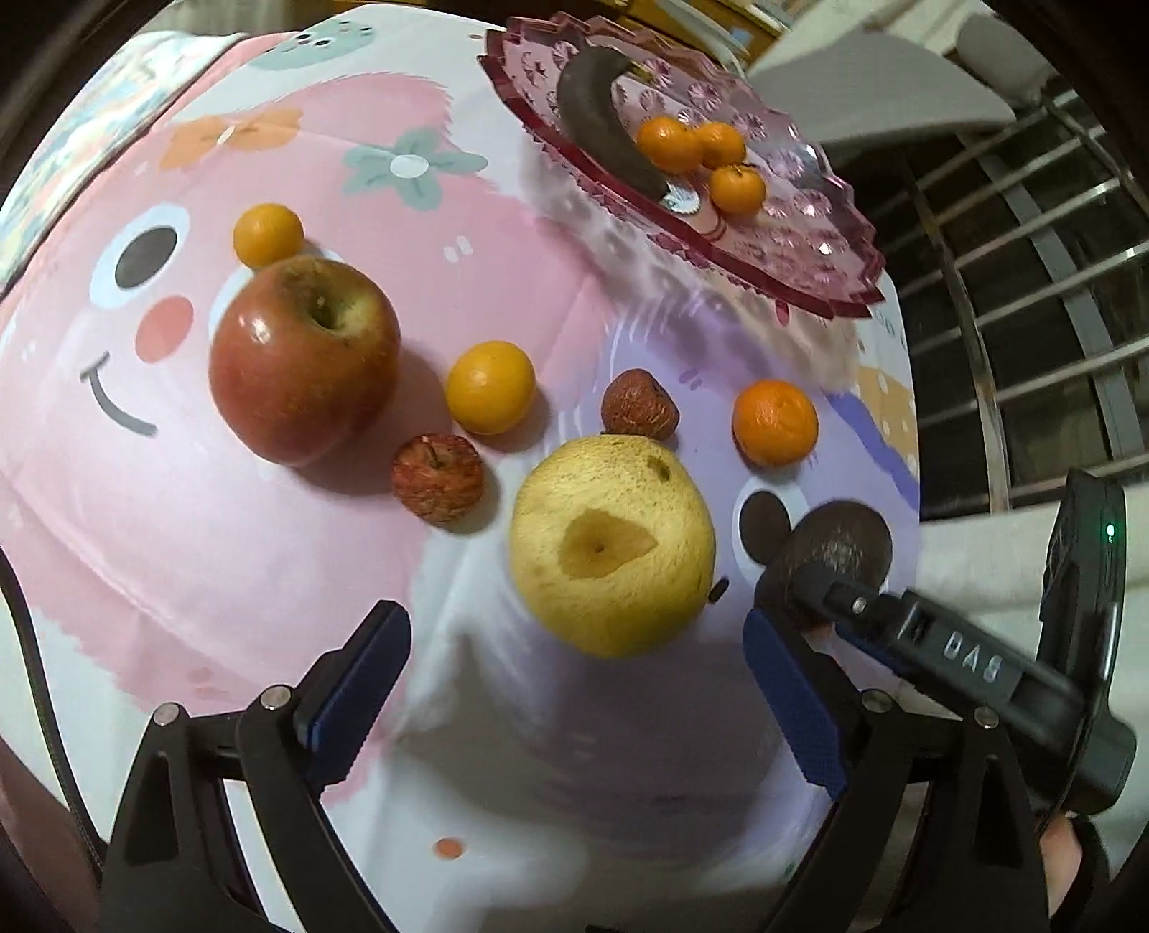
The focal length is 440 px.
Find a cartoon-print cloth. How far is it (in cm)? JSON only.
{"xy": [216, 539], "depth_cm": 12.1}
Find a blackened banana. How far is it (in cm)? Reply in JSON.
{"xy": [597, 115], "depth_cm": 18.2}
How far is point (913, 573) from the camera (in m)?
0.268
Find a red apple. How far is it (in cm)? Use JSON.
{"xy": [306, 359], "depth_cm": 9.6}
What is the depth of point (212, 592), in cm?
11.7
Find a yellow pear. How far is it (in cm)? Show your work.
Position in the image: (615, 546)
Edges: (612, 435), (612, 657)
Apparent size = 657 - 435 = 222 px
Actual size ≈ 6.5 cm
Distance from the camera = focal length * actual size / apparent size = 440 * 6.5 / 222 = 12.9 cm
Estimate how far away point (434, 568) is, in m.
0.151
